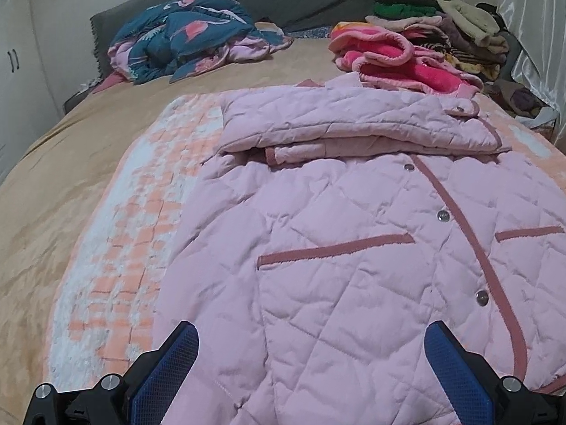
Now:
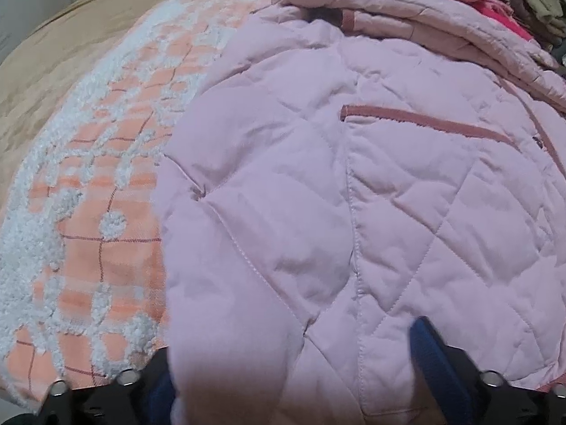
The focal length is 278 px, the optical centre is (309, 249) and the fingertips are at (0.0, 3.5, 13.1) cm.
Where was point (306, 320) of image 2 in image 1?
[239, 399]
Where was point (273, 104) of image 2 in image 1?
[214, 266]
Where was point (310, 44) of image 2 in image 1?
[240, 199]
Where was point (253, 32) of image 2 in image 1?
[199, 199]
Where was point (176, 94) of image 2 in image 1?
[158, 252]
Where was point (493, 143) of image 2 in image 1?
[375, 250]
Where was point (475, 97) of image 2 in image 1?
[373, 203]
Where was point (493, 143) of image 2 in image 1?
[375, 249]
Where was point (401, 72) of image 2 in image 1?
[307, 206]
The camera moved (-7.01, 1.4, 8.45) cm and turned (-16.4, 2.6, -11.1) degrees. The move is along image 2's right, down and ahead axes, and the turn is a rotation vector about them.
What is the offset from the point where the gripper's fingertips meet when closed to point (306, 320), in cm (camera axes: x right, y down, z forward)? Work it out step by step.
Match in image 1: (239, 399)
Lens distortion: too large to triangulate
Depth by eye ≈ 10.7 cm
Right of the camera = (x − centre x) × depth / focal length = (306 − 309) × 10.7 / 278 = -0.1 cm
Down from the camera = (y − centre y) × depth / focal length = (320 − 249) × 10.7 / 278 = 2.7 cm
Offset = (right, down, depth) − fingertips = (-0.1, 2.7, 10.7) − (0.0, 3.5, 13.1) = (-0.1, -0.8, -2.4) cm
Between the fingers? maybe
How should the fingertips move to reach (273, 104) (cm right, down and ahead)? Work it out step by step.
Match in image 1: (214, 266)
Lens distortion: large, but it has little effect on this depth
Corrected for the turn = (214, 266) rotated by (16.4, -2.6, 11.1) degrees = (203, 164)
Disparity in x = 203 − 273 = -70 px
Pixels from centre = 203 − 309 = -106 px
Depth = (focal length × move right − pixels from centre × move ahead) / disparity = (278 × (-7.01) − (-106) × 8.45) / (-70) = (-1948.78 − (-895.7)) / (-70) = -1053.08 / (-70) = 15.0 cm
Right of the camera ≈ -2.2 cm
Down from the camera ≈ -8.7 cm
Offset = (right, down, depth) − fingertips = (-2.2, -8.7, 15.0) − (0.0, 3.5, 13.1) = (-2.2, -12.2, 1.9) cm
Between the fingers? no
